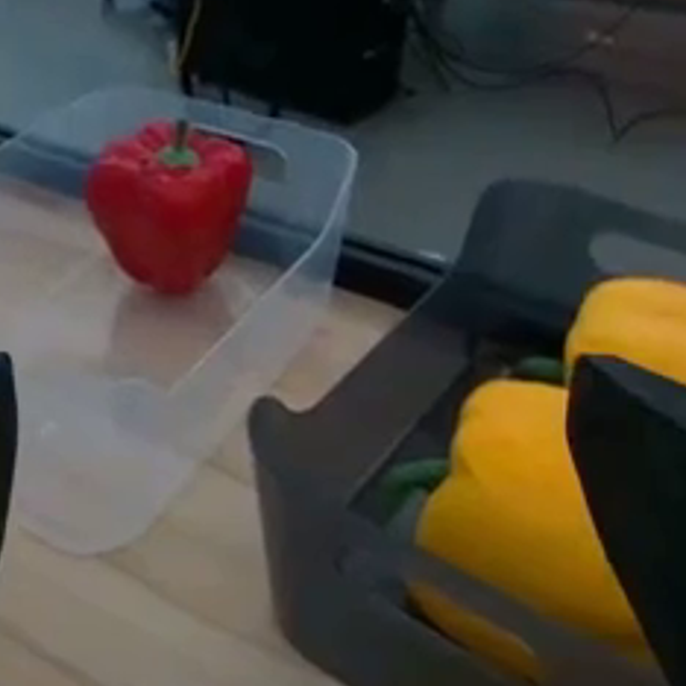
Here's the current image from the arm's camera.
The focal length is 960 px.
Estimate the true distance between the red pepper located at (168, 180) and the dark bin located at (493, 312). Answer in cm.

14.9 cm

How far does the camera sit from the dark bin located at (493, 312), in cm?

40.1 cm

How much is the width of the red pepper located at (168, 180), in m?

0.069 m

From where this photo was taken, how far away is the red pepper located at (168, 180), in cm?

41.2 cm

